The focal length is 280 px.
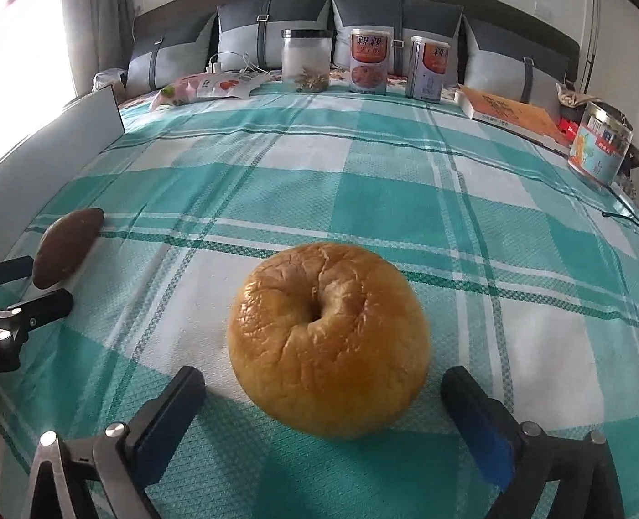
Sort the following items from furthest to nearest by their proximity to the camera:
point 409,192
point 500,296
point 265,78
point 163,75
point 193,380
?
point 163,75, point 265,78, point 409,192, point 500,296, point 193,380

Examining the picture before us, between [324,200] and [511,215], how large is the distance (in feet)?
0.488

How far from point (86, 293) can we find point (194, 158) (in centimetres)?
16.3

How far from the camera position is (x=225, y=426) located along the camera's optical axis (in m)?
0.091

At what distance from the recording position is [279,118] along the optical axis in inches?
12.27

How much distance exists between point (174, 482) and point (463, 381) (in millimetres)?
119

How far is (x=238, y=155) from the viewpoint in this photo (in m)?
0.241

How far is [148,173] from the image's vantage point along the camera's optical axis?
0.774 feet

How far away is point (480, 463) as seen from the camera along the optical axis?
0.060 meters

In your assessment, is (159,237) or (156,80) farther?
(156,80)

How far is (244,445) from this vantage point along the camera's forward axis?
0.086 m

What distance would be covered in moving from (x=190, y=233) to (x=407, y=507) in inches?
7.33

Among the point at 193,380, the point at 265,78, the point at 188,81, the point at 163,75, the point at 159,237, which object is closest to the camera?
the point at 193,380

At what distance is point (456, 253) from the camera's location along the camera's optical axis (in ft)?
0.506

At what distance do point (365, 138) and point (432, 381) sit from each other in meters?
0.237

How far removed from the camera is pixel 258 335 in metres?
0.073

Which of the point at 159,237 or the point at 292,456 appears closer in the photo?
the point at 292,456

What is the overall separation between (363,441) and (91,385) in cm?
13.2

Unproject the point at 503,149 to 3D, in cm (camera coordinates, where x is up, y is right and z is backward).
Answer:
(14.6, 23.2, -28.3)

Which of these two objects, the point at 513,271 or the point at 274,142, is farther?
the point at 274,142

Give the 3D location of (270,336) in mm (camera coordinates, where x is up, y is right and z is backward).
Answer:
(-21, -13, -73)

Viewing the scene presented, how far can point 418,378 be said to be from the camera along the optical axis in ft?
0.233

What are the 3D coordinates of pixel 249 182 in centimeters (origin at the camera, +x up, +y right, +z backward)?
(6.0, -5.4, -20.7)
